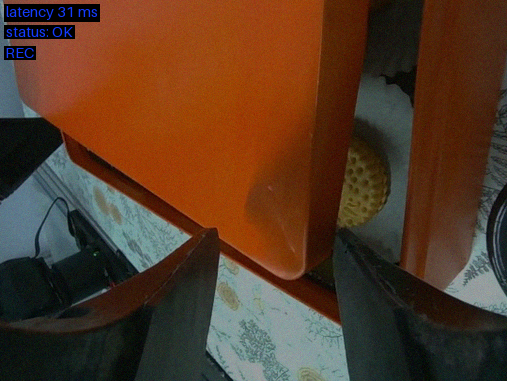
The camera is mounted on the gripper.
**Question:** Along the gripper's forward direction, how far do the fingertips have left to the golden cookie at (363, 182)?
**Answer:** 4.4 cm along the approach axis.

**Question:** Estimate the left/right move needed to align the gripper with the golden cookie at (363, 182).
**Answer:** Around 4.2 cm to the right.

